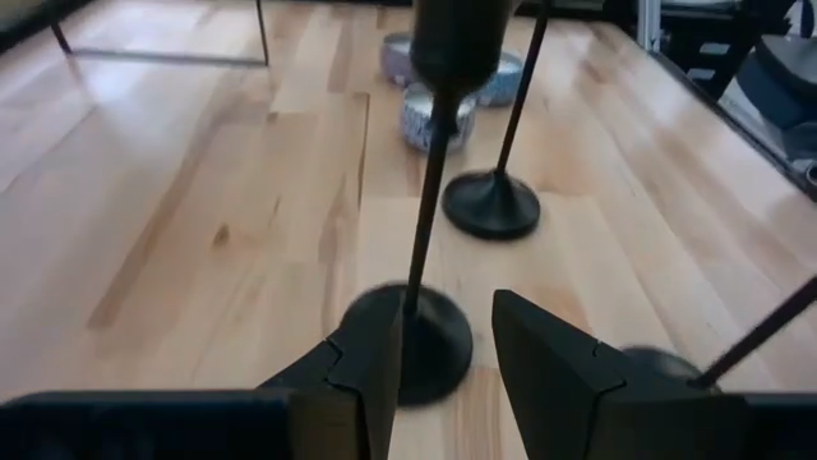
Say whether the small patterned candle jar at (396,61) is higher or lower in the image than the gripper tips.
higher
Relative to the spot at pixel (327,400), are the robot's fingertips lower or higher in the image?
higher
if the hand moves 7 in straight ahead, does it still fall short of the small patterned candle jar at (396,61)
yes
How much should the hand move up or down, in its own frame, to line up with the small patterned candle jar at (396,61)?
up 3.0 in
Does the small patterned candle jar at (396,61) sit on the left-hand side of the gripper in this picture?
yes
